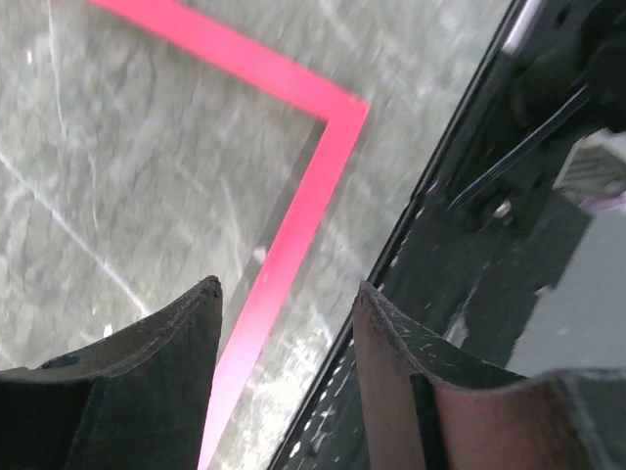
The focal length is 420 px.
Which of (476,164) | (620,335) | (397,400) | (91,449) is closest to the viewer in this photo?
(91,449)

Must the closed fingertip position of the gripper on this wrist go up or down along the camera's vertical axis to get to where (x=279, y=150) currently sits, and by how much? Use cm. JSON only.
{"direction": "up", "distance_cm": 7.4}

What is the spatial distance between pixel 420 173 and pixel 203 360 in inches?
8.69

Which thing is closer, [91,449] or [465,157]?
[91,449]

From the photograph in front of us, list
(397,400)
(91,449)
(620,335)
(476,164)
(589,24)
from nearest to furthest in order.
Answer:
1. (91,449)
2. (397,400)
3. (589,24)
4. (476,164)
5. (620,335)

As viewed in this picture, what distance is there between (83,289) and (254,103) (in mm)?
159

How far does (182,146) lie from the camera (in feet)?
0.873

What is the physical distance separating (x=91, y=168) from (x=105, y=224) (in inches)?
1.38

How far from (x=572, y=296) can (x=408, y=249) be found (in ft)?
0.447

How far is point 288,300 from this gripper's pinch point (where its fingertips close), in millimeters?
135

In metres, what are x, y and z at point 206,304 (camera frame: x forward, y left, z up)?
(0.121, 0.031, -0.020)

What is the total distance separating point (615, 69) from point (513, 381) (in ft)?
0.646

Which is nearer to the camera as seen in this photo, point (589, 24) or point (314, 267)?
point (589, 24)

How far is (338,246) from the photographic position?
28.7cm

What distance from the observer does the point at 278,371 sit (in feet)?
0.924

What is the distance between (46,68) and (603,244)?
0.403 meters

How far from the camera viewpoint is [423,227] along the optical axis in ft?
0.973

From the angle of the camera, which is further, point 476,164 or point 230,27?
point 476,164

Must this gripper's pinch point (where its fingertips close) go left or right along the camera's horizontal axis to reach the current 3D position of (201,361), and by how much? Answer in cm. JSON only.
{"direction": "left", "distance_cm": 2.3}

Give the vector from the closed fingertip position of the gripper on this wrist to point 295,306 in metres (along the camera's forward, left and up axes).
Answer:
(0.134, 0.003, -0.030)

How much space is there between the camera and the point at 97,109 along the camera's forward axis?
25.6 cm

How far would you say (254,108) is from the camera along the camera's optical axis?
0.274 meters

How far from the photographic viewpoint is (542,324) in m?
0.314

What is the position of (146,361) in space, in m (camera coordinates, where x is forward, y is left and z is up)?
(0.078, 0.031, -0.024)

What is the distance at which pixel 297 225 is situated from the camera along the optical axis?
0.264 m

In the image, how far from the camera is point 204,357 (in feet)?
0.398

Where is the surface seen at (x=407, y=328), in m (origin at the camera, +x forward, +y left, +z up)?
(0.100, -0.022, -0.022)
